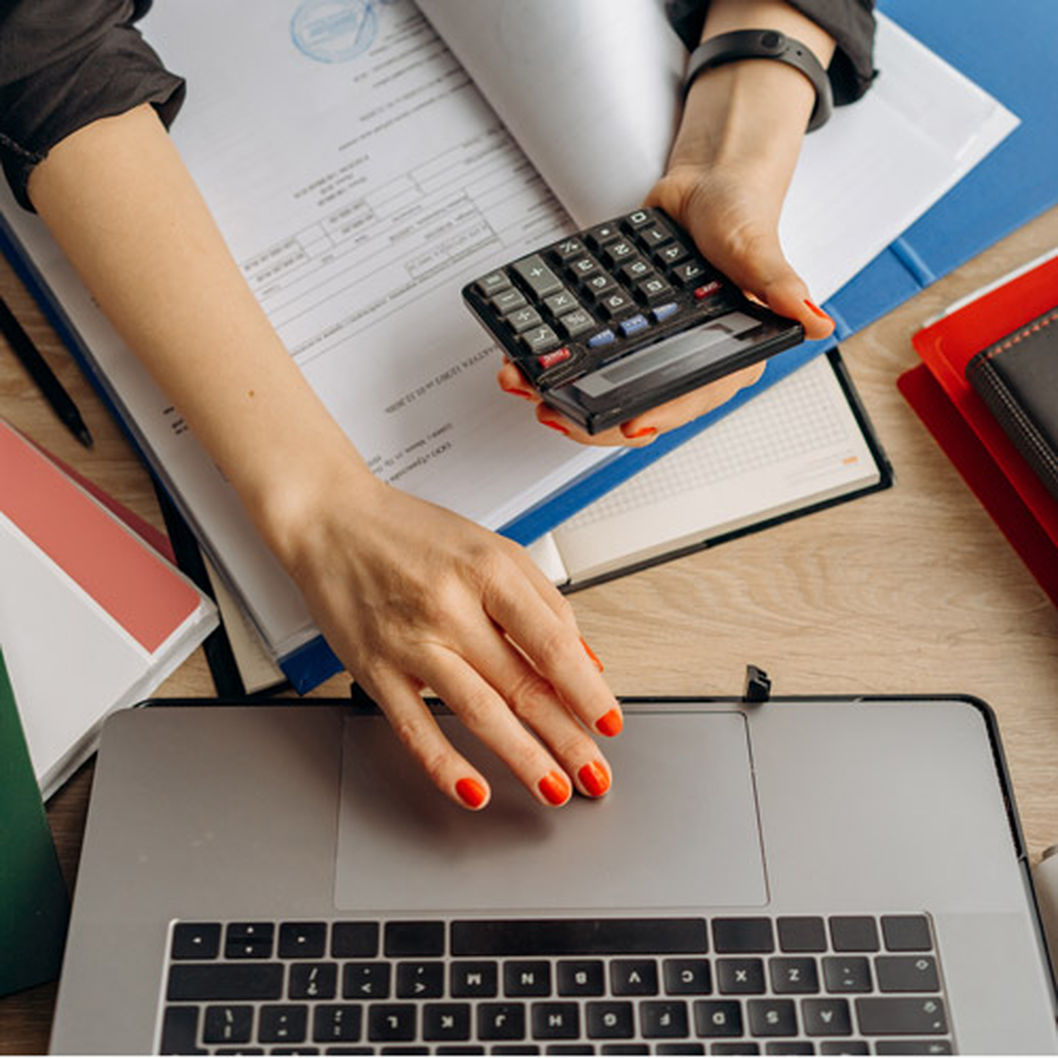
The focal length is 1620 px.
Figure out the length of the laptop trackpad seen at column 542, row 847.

I'd put the laptop trackpad seen at column 542, row 847 at 0.154 m.

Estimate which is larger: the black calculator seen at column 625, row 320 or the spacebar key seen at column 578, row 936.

The black calculator comes out bigger.

